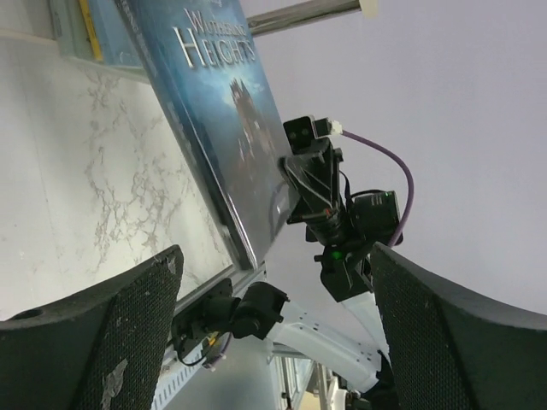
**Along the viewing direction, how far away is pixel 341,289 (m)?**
0.456 meters

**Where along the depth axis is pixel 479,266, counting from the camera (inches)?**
29.4 inches

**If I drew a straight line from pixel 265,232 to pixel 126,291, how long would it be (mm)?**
155 millimeters

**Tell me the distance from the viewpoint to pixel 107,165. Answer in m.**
0.435 meters

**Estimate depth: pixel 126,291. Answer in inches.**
3.7 inches

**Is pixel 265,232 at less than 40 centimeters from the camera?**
yep

